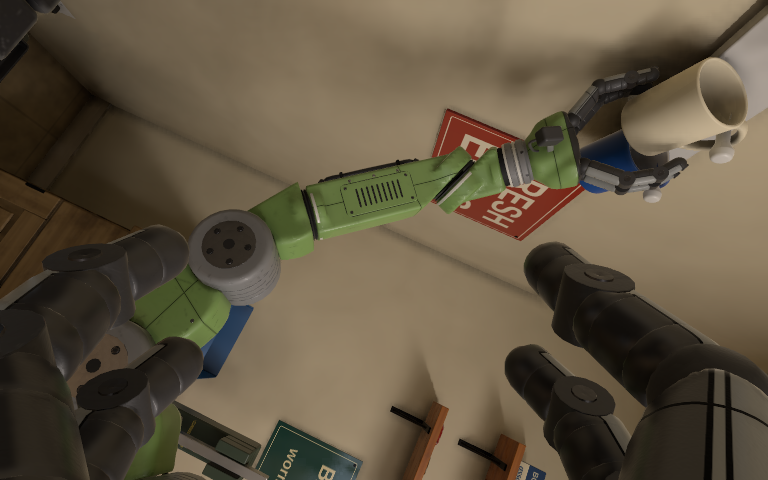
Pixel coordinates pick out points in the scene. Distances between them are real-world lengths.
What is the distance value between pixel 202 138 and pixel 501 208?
1131 mm

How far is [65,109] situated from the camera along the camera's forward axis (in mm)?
1605

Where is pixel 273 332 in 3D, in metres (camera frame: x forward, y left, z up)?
(1.471, 0.377, -0.315)

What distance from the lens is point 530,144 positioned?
1.647 feet

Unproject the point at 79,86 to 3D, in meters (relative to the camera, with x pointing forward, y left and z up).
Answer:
(1.619, 1.143, 0.576)

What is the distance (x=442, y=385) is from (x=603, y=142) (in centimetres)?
105.3

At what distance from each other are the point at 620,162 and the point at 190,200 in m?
1.448

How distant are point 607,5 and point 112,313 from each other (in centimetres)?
58.1

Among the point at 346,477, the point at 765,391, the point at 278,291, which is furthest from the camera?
the point at 278,291

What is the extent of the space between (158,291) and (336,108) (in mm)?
623

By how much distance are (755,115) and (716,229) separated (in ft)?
0.987

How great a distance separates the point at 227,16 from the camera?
0.830 m

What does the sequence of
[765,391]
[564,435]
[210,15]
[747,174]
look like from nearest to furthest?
[765,391] < [564,435] < [747,174] < [210,15]

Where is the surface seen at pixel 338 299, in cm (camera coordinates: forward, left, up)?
(151.1, 15.9, -20.8)

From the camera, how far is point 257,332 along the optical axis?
146.9cm

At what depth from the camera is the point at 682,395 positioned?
0.211 ft

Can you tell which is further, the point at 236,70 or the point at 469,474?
the point at 469,474

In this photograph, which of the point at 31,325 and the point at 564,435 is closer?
the point at 31,325

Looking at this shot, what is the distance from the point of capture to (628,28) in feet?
1.660

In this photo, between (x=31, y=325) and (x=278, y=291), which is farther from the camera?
(x=278, y=291)

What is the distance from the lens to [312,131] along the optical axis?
112.5cm

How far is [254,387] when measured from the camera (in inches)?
55.87

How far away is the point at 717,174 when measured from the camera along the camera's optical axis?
0.651m
